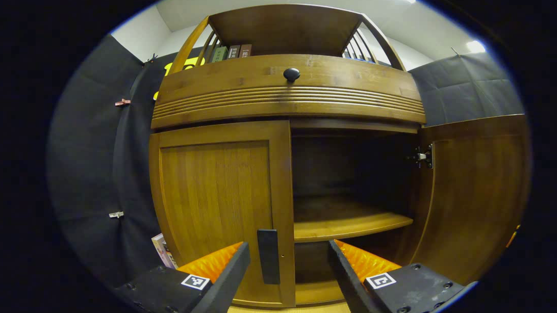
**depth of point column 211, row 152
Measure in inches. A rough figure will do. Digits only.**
10

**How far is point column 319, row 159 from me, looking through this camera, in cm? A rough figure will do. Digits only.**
59

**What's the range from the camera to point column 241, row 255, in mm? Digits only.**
113

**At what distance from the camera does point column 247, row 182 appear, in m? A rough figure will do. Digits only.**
0.26

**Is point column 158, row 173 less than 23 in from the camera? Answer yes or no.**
Yes.

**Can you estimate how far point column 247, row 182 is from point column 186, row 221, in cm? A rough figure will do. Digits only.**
16

